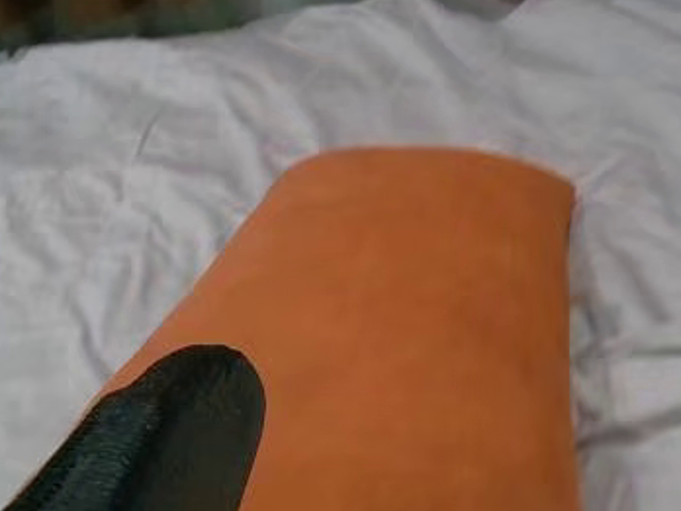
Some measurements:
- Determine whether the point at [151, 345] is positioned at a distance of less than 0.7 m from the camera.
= yes
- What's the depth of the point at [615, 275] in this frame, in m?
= 0.502
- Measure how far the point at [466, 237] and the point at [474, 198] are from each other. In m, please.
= 0.059
